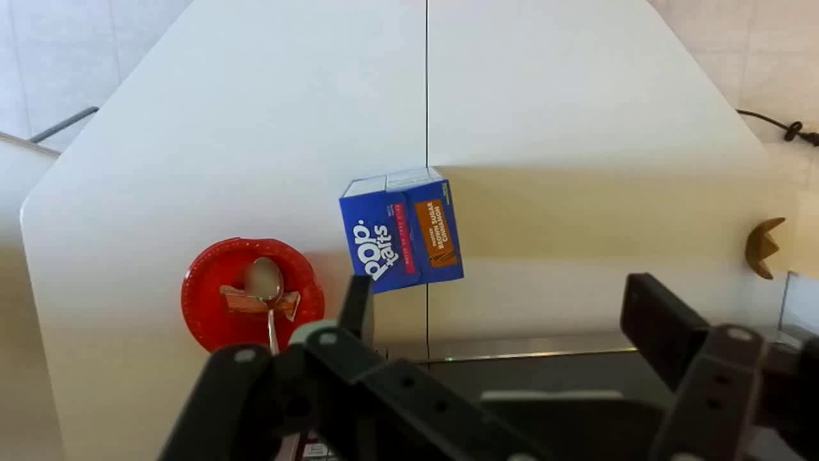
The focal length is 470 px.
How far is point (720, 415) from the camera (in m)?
0.08
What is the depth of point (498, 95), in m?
0.52
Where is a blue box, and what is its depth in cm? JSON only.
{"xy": [397, 205], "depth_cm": 39.7}
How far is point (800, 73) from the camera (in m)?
1.30
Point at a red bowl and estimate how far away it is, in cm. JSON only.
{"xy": [222, 327], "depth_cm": 52.8}
